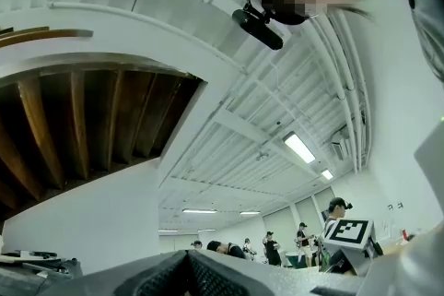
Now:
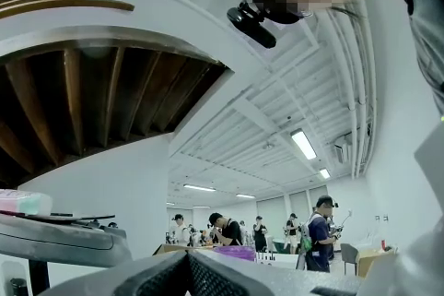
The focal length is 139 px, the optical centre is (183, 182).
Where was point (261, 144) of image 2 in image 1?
[254, 156]
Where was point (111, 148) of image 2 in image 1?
[94, 180]
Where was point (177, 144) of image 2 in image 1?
[165, 168]
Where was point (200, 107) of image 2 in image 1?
[180, 126]
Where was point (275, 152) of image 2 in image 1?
[272, 162]
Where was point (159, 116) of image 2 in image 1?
[140, 141]
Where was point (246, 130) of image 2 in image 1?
[236, 144]
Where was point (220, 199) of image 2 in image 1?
[224, 220]
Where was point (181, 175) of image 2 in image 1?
[178, 200]
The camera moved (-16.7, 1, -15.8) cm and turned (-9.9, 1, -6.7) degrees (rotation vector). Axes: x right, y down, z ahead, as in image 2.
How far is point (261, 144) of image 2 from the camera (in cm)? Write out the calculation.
Same point in image 1: (254, 156)
Lens distortion: too large to triangulate
Depth ~ 236.6 cm
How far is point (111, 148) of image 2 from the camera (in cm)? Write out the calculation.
Same point in image 1: (94, 180)
Lens distortion: too large to triangulate
Depth ~ 156.4 cm
